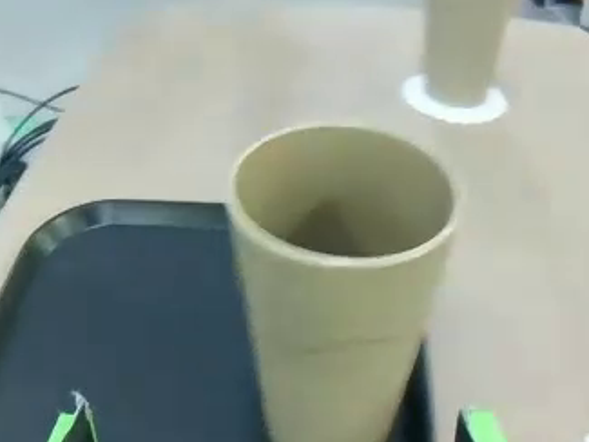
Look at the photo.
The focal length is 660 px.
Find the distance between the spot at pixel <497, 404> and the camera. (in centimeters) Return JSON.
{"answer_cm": 34.8}
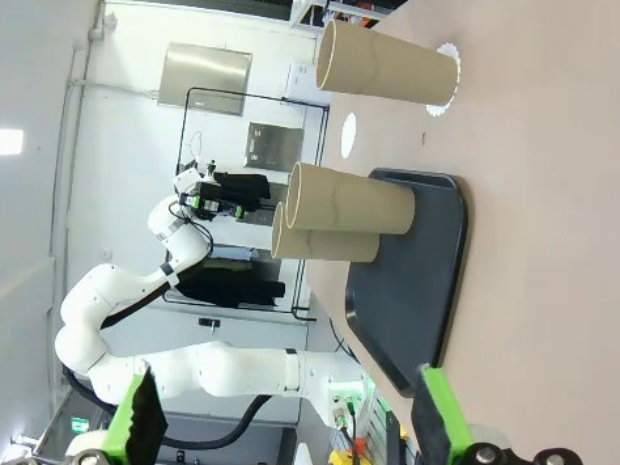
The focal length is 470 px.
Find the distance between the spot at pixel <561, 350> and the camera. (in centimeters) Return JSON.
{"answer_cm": 31.3}
